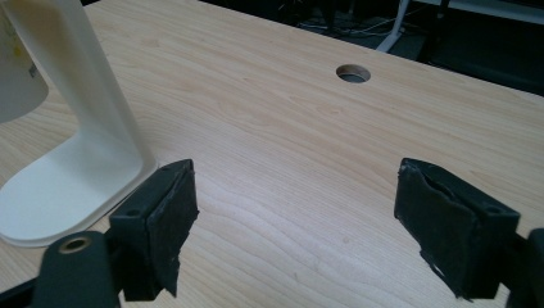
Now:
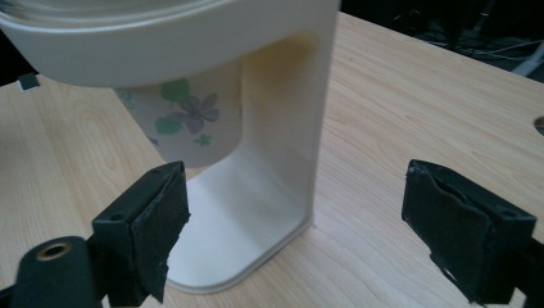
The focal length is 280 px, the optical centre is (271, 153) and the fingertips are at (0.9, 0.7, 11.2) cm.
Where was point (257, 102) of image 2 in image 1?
[54, 63]
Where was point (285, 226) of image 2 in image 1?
[126, 175]
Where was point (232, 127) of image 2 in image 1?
[29, 83]
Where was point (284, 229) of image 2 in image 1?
[125, 177]
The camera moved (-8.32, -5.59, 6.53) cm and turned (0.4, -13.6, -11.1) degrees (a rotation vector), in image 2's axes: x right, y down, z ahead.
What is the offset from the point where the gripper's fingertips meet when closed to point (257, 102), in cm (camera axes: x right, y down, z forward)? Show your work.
Match in image 1: (54, 63)
Lens distortion: small
Corrected for the turn = (54, 63) rotated by (-0.4, 13.6, 11.1) degrees = (163, 47)
Disparity in x = 163 − 257 = -94 px
Pixels from centre = 163 − 271 = -108 px
Depth = (focal length × move right − pixels from centre × move ahead) / disparity = (280 × (-8.32) − (-108) × 6.53) / (-94) = (-2329.6 − (-705.24)) / (-94) = -1624.36 / (-94) = 17.3 cm
Right of the camera = (x − centre x) × depth / focal length = (257 − 271) × 17.3 / 280 = -0.9 cm
Down from the camera = (y − centre y) × depth / focal length = (102 − 153) × 17.3 / 280 = -3.2 cm
Offset = (right, down, depth) − fingertips = (-0.9, -3.2, 17.3) − (0.9, 0.7, 11.2) = (-1.8, -3.9, 6.1) cm
Would closing now pinch that exact spot? no
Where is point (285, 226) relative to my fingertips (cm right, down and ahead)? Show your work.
Match in image 1: (126, 175)
Lens distortion: small
Corrected for the turn = (126, 175) rotated by (-0.4, 13.6, 11.1) degrees = (200, 155)
Disparity in x = 200 − 285 = -85 px
Pixels from centre = 200 − 271 = -71 px
Depth = (focal length × move right − pixels from centre × move ahead) / disparity = (280 × (-8.32) − (-71) × 6.53) / (-85) = (-2329.6 − (-463.63)) / (-85) = -1865.97 / (-85) = 22.0 cm
Right of the camera = (x − centre x) × depth / focal length = (285 − 271) × 22.0 / 280 = 1.1 cm
Down from the camera = (y − centre y) × depth / focal length = (226 − 153) × 22.0 / 280 = 5.7 cm
Offset = (right, down, depth) − fingertips = (1.1, 5.7, 22.0) − (0.9, 0.7, 11.2) = (0.2, 5.0, 10.8) cm
Would closing now pinch that exact spot? no
